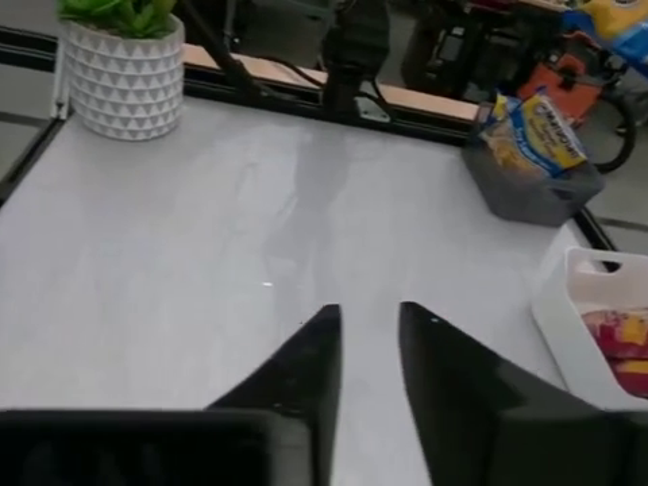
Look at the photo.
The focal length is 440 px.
How far off is point [285, 196] from whoever took this picture? (Unit: cm) Number only. 52.7
Point [80, 39] or point [265, 142]: which one is farther away from the camera? point [265, 142]
Give me the difference in range between point [273, 115] and point [111, 211], the first being farther. (Unit: cm) Number only. 20.9
please estimate depth for point [616, 257]
(Unit: cm) Number only. 46.7
Estimate depth: point [326, 263]. (Unit: cm) Number only. 46.4
how far away is point [111, 211] from point [326, 263]
(Unit: cm) Number only. 22.6
how far is it point [273, 115] to point [265, 142]
(Unit: cm) Number only. 7.5
